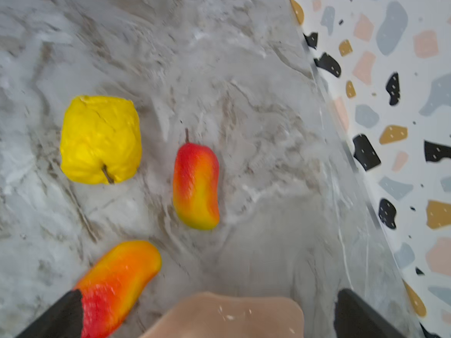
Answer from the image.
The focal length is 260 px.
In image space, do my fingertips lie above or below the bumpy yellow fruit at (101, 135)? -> In the shot, the fingertips are below the bumpy yellow fruit at (101, 135).
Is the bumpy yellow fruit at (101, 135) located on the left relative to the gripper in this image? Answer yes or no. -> Yes.
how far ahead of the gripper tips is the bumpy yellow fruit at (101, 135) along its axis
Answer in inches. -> About 4.5 inches along the axis.
